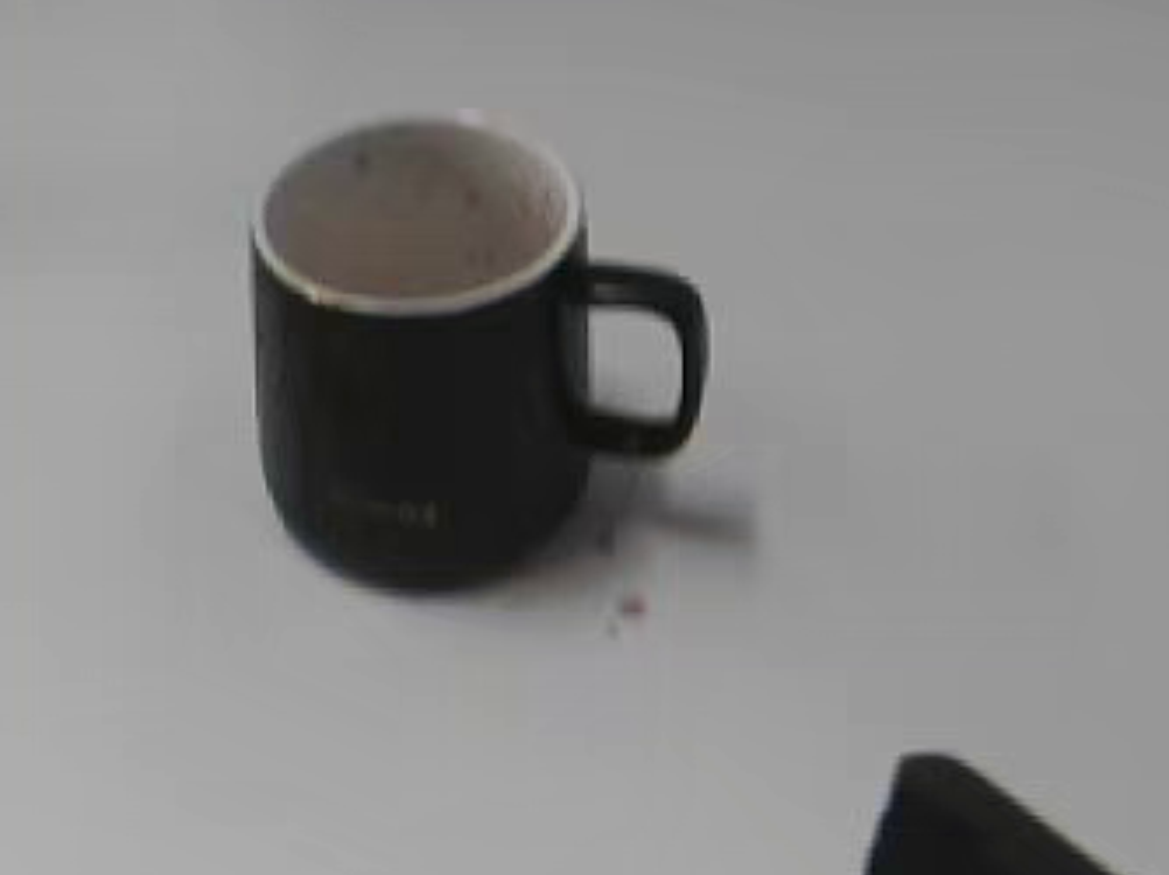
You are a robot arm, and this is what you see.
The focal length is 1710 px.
Across, is the mug at (411, 341) bigger than 20 cm? Answer: No.
Can you tell how far the mug at (411, 341) is from the camera (cm)? Leave out the unit. Answer: 38.9
